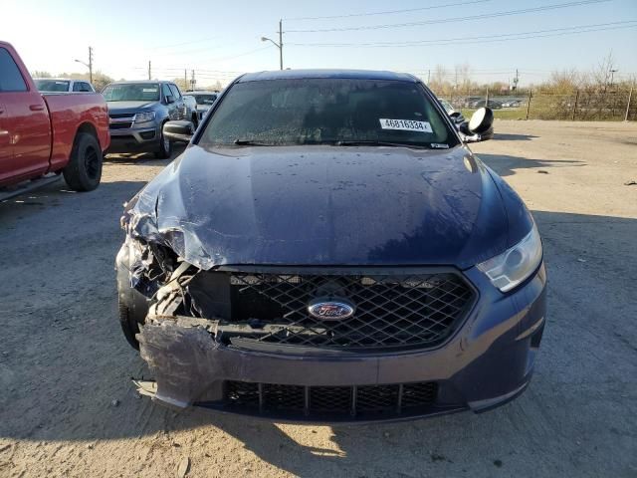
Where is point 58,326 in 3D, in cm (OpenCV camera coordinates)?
(-169, 57, 324)

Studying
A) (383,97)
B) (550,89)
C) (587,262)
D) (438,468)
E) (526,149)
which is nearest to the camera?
(438,468)

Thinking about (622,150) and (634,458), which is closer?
(634,458)

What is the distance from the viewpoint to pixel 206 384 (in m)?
1.87

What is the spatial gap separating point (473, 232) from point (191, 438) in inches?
60.5

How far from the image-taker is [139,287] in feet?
7.04

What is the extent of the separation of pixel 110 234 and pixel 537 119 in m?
36.0

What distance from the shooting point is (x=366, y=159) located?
272 cm

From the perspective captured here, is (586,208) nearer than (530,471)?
No

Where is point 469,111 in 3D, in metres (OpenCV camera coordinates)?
(12.80, -10.86, 42.28)

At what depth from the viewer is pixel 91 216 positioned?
6.13 m

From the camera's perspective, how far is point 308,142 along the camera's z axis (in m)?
3.10

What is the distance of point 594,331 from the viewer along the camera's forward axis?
3.27m

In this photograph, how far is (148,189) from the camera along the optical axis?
98.5 inches

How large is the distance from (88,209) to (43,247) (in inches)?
67.4

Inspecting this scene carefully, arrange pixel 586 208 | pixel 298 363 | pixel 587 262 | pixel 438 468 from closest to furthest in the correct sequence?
1. pixel 298 363
2. pixel 438 468
3. pixel 587 262
4. pixel 586 208

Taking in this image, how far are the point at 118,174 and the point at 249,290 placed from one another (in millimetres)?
8341

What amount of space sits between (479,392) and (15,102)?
5802mm

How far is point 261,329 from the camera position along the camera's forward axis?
185 centimetres

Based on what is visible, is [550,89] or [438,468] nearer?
[438,468]

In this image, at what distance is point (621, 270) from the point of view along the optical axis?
4.37 m

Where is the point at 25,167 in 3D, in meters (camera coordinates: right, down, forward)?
(-3.43, -0.83, 5.84)

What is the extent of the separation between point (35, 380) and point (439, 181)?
234 centimetres
